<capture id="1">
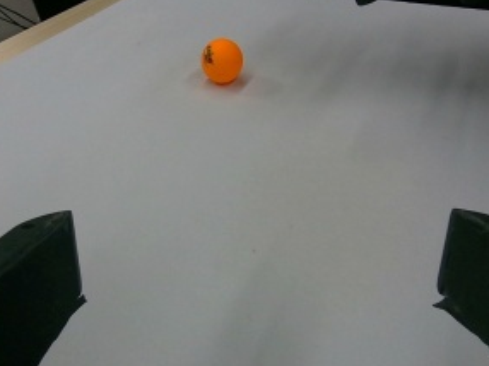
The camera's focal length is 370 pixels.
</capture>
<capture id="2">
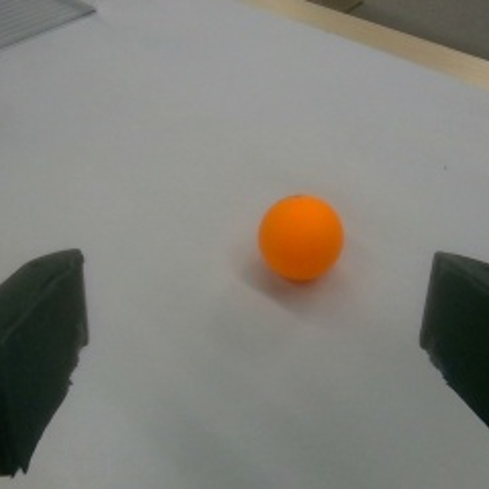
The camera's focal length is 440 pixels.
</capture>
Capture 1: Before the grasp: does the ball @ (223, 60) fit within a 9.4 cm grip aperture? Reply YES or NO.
YES
